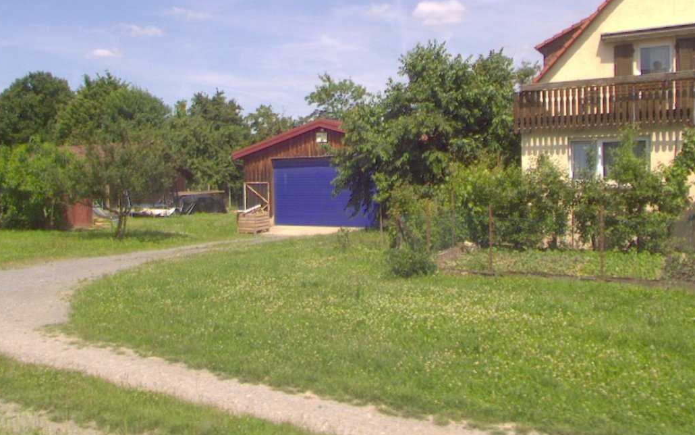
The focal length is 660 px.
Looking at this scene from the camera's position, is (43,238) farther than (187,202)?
No

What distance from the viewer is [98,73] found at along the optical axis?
59034 millimetres

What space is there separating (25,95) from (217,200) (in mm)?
29183

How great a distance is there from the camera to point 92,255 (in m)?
19.4

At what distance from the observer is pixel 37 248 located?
63.6 ft

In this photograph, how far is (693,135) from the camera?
17067 mm

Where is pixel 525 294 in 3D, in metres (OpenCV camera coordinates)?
(2.89, 1.20, 11.09)

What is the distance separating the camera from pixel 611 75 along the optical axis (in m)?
20.3

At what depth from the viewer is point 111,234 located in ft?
78.3

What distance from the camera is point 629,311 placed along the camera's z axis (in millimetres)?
9574

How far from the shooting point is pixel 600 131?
18.7m

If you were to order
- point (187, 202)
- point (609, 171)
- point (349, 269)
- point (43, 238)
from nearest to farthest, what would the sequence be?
point (349, 269), point (609, 171), point (43, 238), point (187, 202)

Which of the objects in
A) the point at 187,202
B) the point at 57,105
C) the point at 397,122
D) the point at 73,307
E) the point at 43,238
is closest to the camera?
the point at 73,307

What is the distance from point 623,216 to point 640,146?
2.78m

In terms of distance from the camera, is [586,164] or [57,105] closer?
[586,164]

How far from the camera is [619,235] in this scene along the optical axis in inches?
674

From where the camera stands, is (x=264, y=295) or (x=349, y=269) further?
(x=349, y=269)

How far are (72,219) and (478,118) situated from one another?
17878 mm

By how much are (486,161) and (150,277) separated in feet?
45.0

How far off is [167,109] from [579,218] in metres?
47.9

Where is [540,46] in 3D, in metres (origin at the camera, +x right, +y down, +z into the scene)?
(6.47, -5.55, 22.61)

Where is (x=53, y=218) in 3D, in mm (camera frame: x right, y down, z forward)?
(-11836, 50, 25994)

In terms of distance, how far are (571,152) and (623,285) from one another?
834 centimetres
